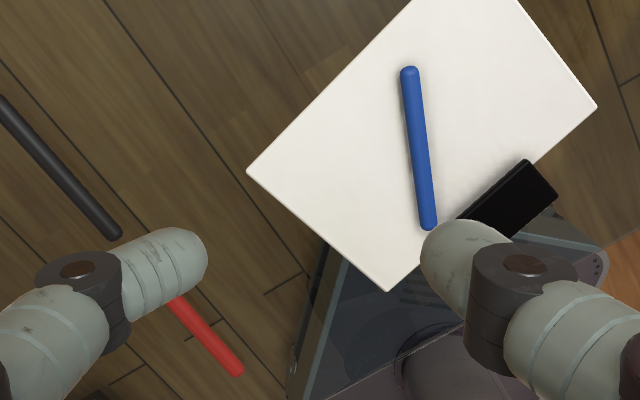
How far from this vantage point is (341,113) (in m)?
0.380

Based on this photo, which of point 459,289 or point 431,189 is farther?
point 431,189

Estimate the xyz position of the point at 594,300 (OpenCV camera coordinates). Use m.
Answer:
(0.075, 0.027, 0.145)

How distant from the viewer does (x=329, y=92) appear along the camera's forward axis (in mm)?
373

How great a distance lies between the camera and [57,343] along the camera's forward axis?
14.2 centimetres

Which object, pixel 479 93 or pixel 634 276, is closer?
pixel 479 93

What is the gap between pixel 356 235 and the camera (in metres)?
0.420

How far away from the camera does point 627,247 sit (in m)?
1.373

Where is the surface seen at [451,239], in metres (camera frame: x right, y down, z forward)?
(0.046, 0.014, 0.186)

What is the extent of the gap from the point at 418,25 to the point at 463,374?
0.752 meters

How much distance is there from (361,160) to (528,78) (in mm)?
134

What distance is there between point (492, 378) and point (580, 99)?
696 mm

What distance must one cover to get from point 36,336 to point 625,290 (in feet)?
5.197

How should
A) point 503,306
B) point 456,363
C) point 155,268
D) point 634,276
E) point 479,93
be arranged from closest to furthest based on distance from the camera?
point 503,306 → point 155,268 → point 479,93 → point 456,363 → point 634,276

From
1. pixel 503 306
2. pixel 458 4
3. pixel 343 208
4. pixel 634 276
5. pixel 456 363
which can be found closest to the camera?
pixel 503 306

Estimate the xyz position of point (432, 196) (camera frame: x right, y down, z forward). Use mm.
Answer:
(85, -3, 401)

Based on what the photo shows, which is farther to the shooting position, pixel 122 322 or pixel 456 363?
pixel 456 363

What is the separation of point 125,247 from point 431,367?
35.62 inches

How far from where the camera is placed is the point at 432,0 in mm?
356

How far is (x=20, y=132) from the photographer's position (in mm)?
356

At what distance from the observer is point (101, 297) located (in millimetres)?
162

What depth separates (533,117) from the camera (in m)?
0.396

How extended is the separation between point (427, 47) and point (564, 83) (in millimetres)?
109
